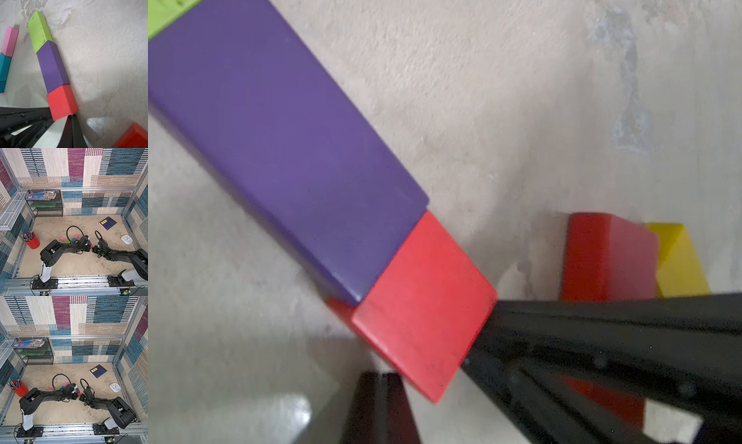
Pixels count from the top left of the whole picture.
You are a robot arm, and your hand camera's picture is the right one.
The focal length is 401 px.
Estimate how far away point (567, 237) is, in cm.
14.0
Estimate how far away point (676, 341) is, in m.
0.089
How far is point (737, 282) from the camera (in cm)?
20.4
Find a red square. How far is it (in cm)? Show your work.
Position in the image: (425, 309)
Endpoints: (379, 354), (471, 262)
Apparent size = √((471 - 379)² + (354 - 262)²) = 130 px
True size ≈ 2.9 cm
Depth = focal length × true size / apparent size = 401 × 2.9 / 130 = 8.9 cm
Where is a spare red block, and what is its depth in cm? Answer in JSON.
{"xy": [604, 254], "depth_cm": 12.9}
